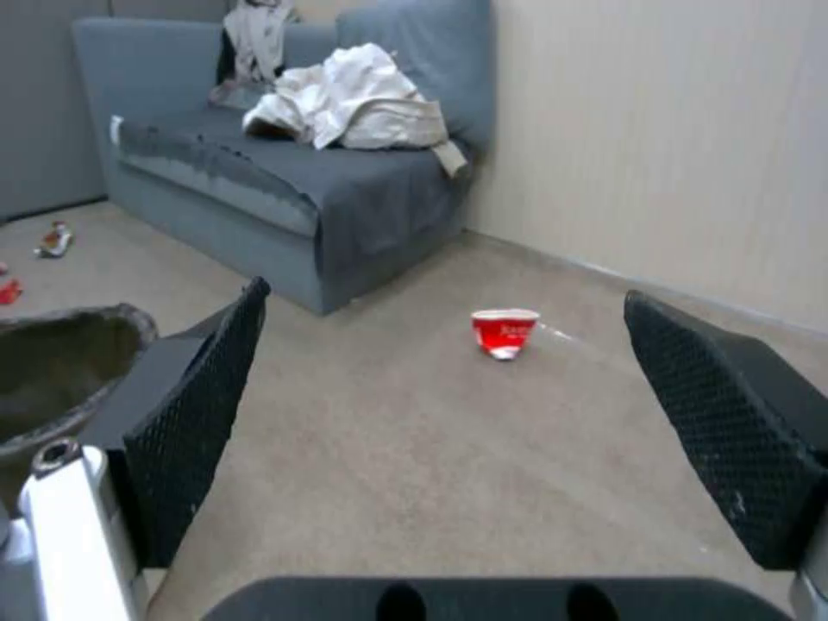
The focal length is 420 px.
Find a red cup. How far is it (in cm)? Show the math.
Location: (501, 329)
Opposite edges: (476, 334), (530, 334)
Size in the image = 530 - 476 = 54 px
Real size ~ 12.5 cm
Depth = focal length * real size / size in the image = 420 * 12.5 / 54 = 97.2 cm
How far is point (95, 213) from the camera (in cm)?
176.0
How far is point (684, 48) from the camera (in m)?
1.138
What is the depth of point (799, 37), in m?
1.011
